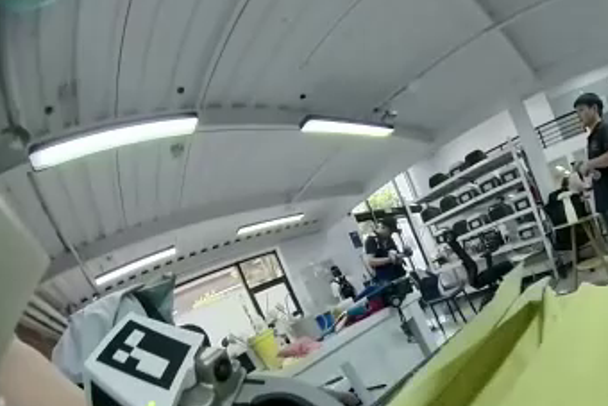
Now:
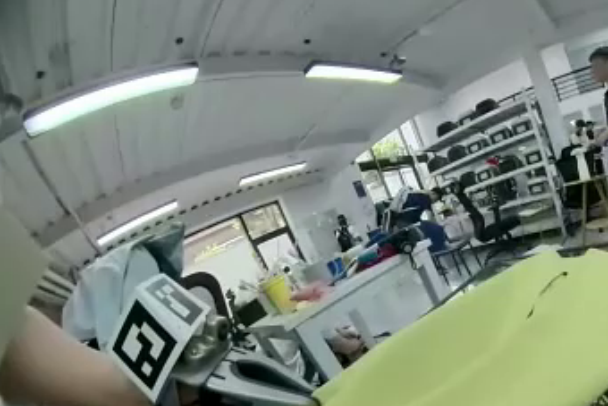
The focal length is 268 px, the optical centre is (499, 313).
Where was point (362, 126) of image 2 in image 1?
[357, 178]
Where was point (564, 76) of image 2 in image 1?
[547, 123]
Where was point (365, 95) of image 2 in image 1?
[359, 149]
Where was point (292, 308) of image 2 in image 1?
[278, 365]
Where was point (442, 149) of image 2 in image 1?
[435, 199]
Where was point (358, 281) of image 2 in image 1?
[347, 335]
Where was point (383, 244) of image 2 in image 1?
[372, 297]
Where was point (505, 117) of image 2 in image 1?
[493, 166]
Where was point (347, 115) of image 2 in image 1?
[342, 168]
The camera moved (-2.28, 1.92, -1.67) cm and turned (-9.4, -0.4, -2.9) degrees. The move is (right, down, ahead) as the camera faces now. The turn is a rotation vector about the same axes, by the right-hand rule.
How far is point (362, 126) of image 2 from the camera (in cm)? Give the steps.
In image 1: (357, 178)
Lens distortion: too large to triangulate
Depth by eye ≈ 374.4 cm
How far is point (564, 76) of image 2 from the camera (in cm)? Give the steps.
In image 1: (547, 123)
Lens distortion: too large to triangulate
Depth by eye ≈ 621.7 cm
